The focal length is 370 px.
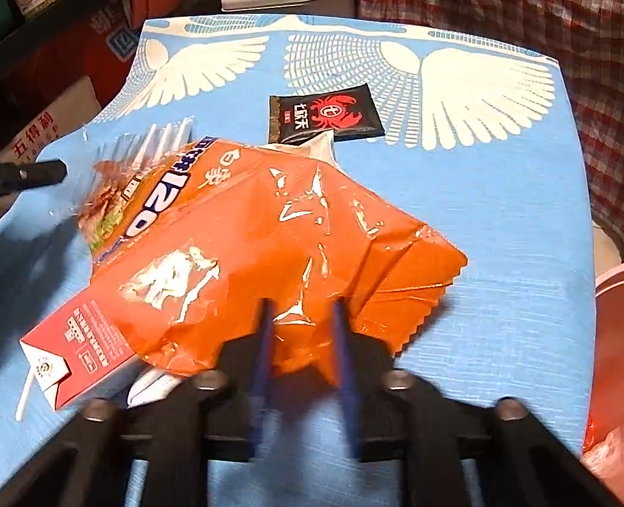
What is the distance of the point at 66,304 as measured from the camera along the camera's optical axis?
5.40 inches

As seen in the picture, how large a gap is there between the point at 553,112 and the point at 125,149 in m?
0.36

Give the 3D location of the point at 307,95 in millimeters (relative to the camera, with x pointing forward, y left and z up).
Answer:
(301, 4, 137)

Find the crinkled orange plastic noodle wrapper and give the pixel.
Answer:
(279,236)

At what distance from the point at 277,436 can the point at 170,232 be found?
98 mm

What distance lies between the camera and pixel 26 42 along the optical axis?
28.1 cm

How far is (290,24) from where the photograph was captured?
0.35m

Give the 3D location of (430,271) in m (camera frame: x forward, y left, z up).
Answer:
(0.138, -0.046, -0.008)

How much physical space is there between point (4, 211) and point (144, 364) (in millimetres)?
408

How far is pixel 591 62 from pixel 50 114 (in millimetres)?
785

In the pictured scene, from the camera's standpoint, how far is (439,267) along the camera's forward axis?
138 millimetres

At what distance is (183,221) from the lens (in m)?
0.15

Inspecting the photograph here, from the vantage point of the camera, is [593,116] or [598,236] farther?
[598,236]

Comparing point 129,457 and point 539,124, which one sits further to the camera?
point 539,124

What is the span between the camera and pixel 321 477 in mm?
131

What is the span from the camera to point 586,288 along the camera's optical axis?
156mm

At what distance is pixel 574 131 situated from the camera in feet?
0.73

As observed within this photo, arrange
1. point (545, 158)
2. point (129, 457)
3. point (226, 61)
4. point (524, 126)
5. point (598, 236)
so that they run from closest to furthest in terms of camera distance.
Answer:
point (129, 457), point (545, 158), point (524, 126), point (226, 61), point (598, 236)
